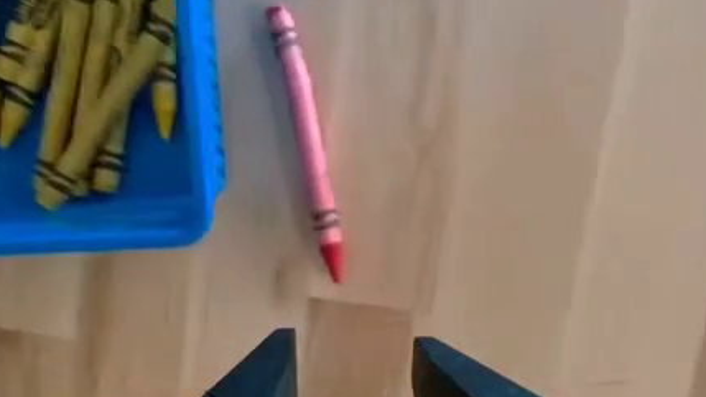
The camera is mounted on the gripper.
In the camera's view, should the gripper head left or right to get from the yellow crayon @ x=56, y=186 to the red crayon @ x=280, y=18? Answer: right
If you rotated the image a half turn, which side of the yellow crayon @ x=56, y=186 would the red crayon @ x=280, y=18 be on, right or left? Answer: left
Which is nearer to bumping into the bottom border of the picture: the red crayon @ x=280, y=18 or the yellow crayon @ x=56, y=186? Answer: the yellow crayon
